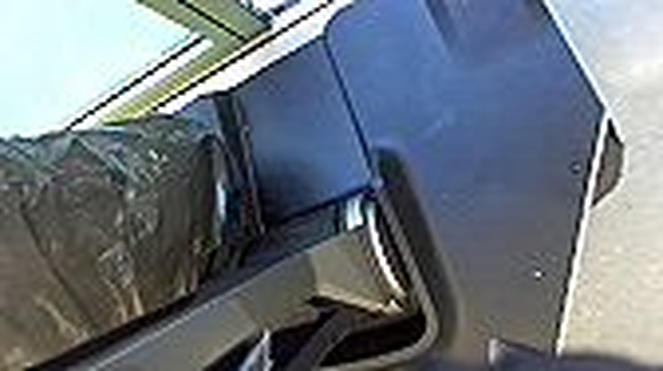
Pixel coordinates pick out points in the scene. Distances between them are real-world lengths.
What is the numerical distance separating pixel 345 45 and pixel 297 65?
8.5 centimetres

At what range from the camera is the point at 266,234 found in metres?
0.401

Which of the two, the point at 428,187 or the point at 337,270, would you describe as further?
the point at 428,187

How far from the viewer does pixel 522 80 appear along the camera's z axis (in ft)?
1.211

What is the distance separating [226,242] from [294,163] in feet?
0.570

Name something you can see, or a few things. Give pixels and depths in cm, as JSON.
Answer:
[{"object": "trash bag", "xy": [108, 219], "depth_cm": 27.4}]

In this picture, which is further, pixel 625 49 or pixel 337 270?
pixel 625 49

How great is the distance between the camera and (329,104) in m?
0.484

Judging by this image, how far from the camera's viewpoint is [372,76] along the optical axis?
44.7 centimetres

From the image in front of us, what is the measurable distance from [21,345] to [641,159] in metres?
0.759

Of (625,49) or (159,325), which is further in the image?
(625,49)

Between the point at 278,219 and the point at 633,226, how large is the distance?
54.6cm

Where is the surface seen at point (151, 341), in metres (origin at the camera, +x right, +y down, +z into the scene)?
(-0.072, 0.063, 0.145)

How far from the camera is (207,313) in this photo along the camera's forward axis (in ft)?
0.565

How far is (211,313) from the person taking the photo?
0.174 meters

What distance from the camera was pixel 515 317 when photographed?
0.344m

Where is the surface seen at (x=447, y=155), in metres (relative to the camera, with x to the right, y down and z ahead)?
(0.130, -0.033, 0.391)

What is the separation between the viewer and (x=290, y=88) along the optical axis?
52.6 cm
